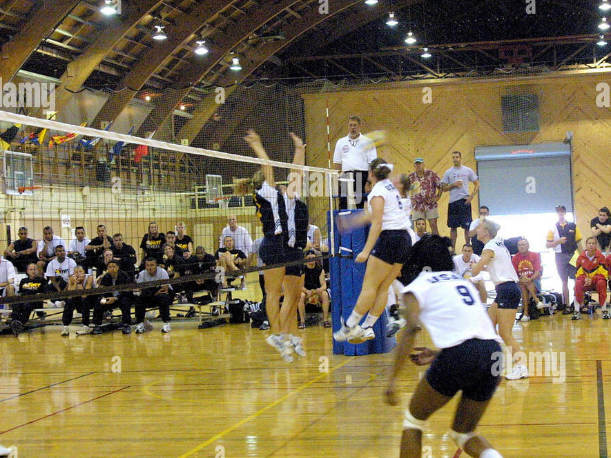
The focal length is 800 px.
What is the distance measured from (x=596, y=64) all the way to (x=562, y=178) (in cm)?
379

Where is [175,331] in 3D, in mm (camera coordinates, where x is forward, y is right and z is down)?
(14666, -2375, 1867)

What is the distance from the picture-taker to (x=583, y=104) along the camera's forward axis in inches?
977

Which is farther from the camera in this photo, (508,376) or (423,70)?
(423,70)

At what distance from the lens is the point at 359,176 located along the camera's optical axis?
10220 millimetres

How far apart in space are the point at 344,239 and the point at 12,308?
8.20 m

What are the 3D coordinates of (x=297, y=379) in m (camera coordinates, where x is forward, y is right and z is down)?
(9.00, -0.08, 1.68)

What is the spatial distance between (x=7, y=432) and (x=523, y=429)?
14.4ft

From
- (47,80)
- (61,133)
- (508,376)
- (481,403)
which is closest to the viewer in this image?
(481,403)

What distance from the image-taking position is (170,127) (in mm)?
23233

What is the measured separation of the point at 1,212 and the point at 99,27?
751cm

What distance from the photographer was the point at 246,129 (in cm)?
1949

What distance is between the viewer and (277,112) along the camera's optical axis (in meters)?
20.0

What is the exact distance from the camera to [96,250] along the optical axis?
14908 millimetres

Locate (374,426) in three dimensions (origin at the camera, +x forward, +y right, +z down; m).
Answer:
(6.53, 0.56, 1.61)

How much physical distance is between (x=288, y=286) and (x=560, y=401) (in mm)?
3430

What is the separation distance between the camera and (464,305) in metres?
4.17

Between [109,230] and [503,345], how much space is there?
12827 mm

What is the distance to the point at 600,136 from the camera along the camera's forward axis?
81.1 feet

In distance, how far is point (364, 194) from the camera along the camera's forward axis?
10.5 metres

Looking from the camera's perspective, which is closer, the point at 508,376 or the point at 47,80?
the point at 508,376

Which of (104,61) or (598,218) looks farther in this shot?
(104,61)

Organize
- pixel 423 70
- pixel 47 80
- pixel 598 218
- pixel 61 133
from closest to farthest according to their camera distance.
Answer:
pixel 598 218 → pixel 61 133 → pixel 47 80 → pixel 423 70
